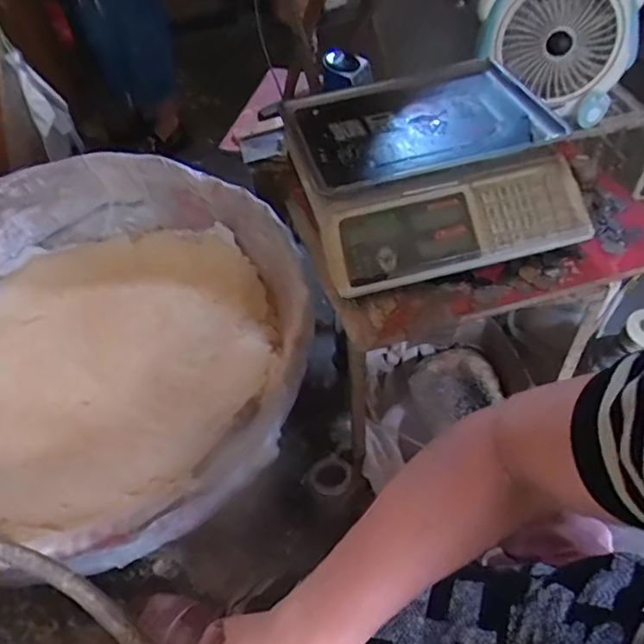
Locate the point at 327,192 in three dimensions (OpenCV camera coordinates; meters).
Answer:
(0.007, -0.164, 0.725)

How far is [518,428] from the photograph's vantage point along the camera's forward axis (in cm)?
38.4

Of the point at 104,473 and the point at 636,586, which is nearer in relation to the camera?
the point at 636,586

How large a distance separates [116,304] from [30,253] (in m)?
0.26

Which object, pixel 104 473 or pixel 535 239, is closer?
pixel 535 239

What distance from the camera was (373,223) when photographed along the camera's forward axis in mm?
690

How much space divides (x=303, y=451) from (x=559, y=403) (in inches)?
29.20

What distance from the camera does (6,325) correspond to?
41.28 inches

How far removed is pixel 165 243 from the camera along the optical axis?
1.18m

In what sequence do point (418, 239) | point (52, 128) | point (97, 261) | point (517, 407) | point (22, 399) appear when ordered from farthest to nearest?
point (52, 128) > point (97, 261) > point (22, 399) > point (418, 239) > point (517, 407)

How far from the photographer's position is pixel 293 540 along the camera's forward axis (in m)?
1.08

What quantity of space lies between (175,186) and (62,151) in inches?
28.23

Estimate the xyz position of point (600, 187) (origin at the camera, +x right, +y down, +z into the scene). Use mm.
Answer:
(424, -204, 866)

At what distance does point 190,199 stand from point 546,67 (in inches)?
29.26

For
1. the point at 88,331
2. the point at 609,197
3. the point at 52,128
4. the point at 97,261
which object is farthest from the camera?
the point at 52,128

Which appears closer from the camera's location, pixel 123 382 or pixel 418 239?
pixel 418 239

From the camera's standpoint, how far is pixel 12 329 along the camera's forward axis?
104.4 cm

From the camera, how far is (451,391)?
1.12 meters

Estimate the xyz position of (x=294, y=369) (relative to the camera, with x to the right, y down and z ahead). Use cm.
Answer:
(-3.8, 6.6, 79.5)

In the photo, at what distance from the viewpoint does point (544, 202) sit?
72.8cm

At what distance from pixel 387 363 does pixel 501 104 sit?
0.56 m

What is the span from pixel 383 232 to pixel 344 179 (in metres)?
0.10

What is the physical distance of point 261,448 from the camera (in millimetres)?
777
